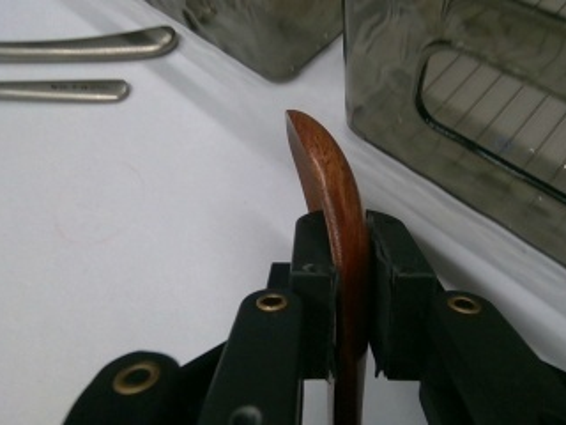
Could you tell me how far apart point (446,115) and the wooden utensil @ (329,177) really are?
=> ~96 millimetres
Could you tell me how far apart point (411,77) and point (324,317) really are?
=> ~79 millimetres
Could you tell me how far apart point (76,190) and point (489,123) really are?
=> ~176 millimetres
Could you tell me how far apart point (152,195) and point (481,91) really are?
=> ~147 millimetres
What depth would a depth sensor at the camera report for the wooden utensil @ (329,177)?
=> The depth is 87 millimetres.
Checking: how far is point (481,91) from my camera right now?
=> I'd estimate 160 millimetres.
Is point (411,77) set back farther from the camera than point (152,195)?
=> No
